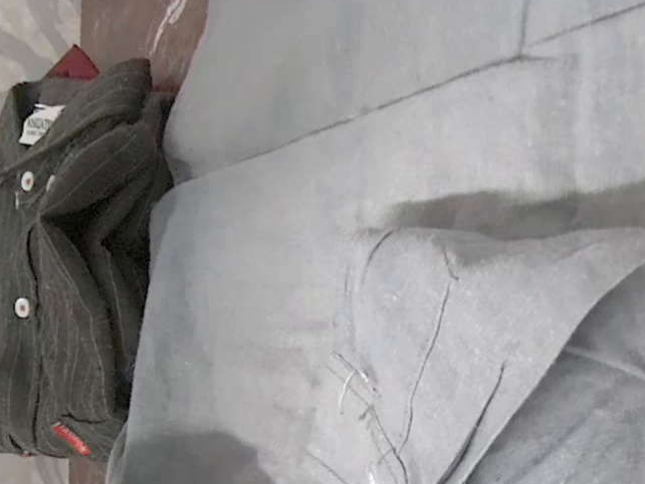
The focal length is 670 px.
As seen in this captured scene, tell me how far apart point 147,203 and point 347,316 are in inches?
8.96

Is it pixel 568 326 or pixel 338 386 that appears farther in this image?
pixel 338 386

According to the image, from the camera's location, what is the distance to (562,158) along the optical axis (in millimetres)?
203

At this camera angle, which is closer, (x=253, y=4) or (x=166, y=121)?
(x=253, y=4)

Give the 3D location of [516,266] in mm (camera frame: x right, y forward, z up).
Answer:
(49, 169, -5)

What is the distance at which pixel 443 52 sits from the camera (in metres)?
0.263

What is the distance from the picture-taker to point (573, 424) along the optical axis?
0.166m

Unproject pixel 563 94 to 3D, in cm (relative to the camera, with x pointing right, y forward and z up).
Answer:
(7.4, 20.7, 4.3)

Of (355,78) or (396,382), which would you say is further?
(355,78)

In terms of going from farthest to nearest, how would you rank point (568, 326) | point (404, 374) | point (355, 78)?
point (355, 78) → point (404, 374) → point (568, 326)

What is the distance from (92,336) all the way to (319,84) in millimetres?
184

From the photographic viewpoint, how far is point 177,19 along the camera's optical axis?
0.508 metres

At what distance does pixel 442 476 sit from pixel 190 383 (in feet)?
0.759

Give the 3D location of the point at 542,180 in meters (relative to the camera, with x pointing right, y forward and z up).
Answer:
(0.069, 0.209, 0.019)

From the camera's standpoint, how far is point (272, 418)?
0.336 meters

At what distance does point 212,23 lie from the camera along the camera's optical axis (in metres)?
0.445

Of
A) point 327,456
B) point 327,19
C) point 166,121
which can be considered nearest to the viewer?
point 327,456

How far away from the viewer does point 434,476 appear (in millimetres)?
191

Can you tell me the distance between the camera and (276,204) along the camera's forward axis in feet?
1.179

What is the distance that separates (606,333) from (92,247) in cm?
32.8

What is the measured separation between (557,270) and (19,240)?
439 millimetres

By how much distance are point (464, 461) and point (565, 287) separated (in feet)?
0.191

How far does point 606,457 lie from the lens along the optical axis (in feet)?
0.516
